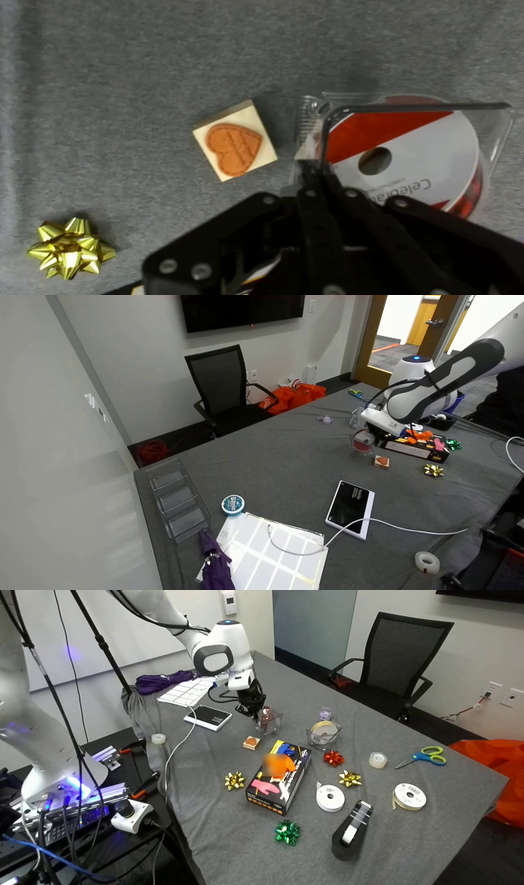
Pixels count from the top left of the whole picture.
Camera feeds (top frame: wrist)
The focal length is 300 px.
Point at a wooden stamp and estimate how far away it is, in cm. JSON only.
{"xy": [235, 141], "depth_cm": 23.0}
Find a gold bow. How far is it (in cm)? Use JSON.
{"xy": [72, 249], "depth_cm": 26.8}
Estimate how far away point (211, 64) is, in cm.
22.5
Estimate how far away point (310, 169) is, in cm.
15.6
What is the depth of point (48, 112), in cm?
23.1
